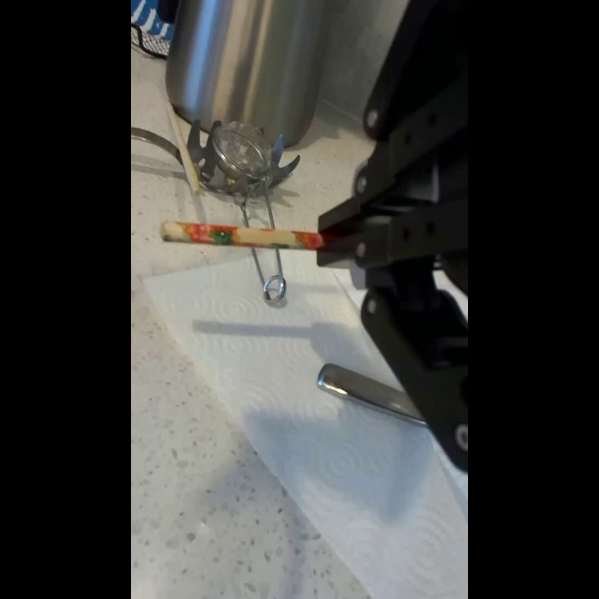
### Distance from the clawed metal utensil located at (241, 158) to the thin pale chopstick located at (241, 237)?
~17 cm

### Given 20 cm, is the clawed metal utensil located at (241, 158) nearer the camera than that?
nope

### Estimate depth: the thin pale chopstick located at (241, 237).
~16 cm

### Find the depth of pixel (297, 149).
~44 cm

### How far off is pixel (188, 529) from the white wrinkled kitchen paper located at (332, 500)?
~6 cm

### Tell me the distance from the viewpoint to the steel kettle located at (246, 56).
~38 cm

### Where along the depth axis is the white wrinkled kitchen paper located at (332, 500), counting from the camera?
~17 cm

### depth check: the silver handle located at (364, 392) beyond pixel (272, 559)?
yep

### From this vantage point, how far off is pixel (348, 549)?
~15 cm

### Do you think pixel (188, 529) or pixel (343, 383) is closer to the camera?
pixel (188, 529)

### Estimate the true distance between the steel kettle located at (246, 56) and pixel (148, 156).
~14 cm

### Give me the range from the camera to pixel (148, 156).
~33 cm

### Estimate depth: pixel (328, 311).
~26 cm

